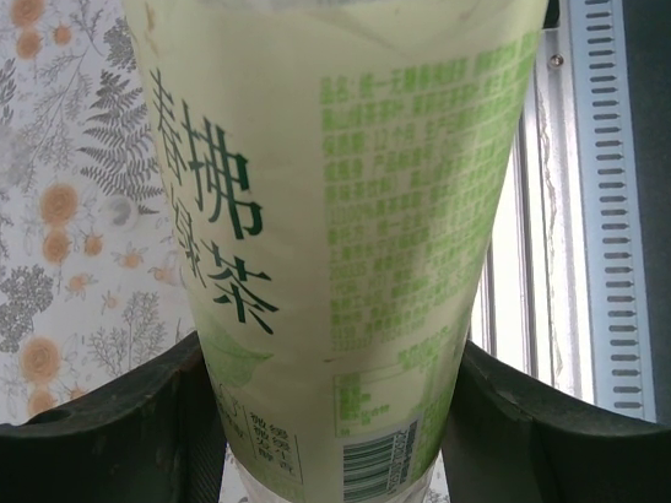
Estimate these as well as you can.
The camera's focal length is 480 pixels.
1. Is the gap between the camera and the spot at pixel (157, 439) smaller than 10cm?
Yes
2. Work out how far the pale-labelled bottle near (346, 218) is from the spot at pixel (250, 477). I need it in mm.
79
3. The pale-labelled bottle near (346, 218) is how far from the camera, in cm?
5.7
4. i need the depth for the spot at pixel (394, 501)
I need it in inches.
4.1
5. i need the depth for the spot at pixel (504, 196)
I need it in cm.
38.9
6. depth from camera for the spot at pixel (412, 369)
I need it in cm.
7.9
